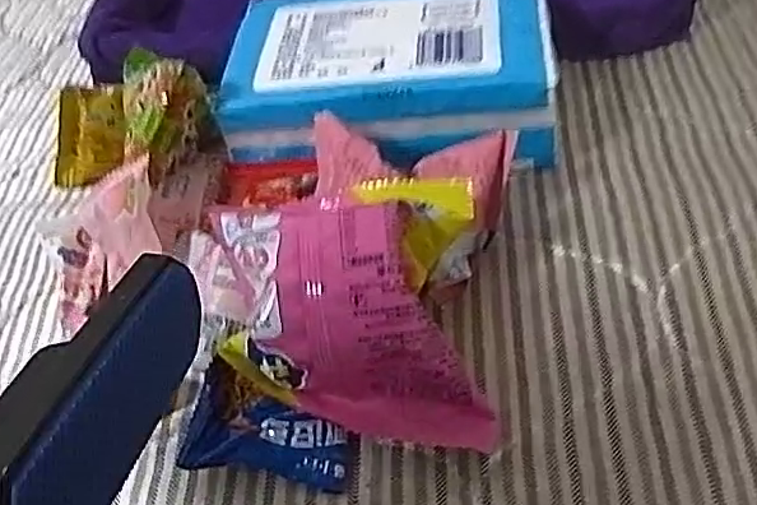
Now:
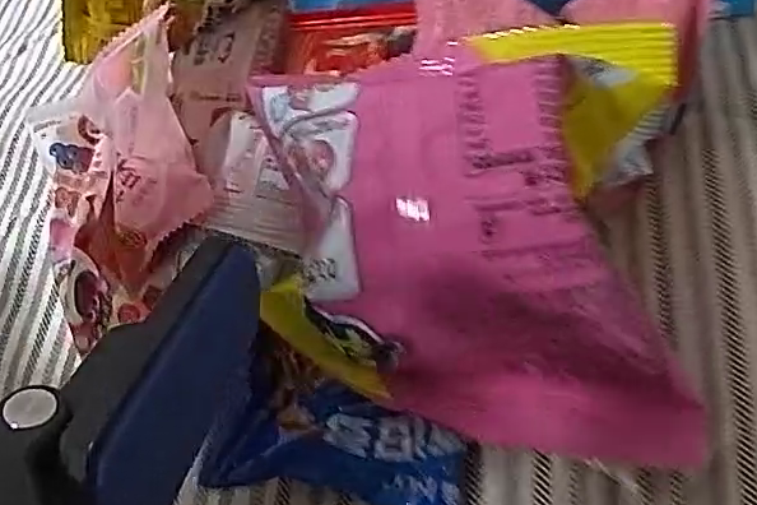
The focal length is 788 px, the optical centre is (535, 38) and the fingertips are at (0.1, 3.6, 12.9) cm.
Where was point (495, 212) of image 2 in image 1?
[360, 290]
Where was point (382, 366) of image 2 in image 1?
[296, 386]
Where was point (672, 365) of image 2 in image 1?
[474, 389]
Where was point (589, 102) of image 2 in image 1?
[419, 228]
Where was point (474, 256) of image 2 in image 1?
[348, 315]
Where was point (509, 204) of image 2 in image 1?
[368, 285]
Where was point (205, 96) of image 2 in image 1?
[170, 219]
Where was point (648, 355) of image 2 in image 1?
[456, 379]
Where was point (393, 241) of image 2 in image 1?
[302, 306]
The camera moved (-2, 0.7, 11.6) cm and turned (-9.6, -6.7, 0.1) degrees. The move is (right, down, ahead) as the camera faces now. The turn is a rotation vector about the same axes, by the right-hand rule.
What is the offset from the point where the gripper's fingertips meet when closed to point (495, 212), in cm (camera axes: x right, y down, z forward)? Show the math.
Match in image 1: (360, 290)
Lens distortion: too large to triangulate
Estimated depth ≈ 14.7 cm
Right of the camera = (x - centre x) · depth / focal length = (495 - 535) · 14.7 / 788 = -0.7 cm
Down from the camera = (y - centre y) · depth / focal length = (212 - 38) · 14.7 / 788 = 3.2 cm
From the fingertips = (right, down, depth) - fingertips = (-0.7, 3.2, 14.7) - (0.1, 3.6, 12.9) = (-0.8, -0.4, 1.8) cm
Between the fingers? no
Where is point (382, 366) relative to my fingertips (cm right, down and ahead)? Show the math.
Match in image 1: (296, 386)
Lens distortion: too large to triangulate
Estimated depth ≈ 15.9 cm
Right of the camera ≈ -3.3 cm
Down from the camera ≈ 7.2 cm
From the fingertips = (right, down, depth) - fingertips = (-3.3, 7.2, 15.9) - (0.1, 3.6, 12.9) = (-3.4, 3.6, 3.0) cm
Between the fingers? no
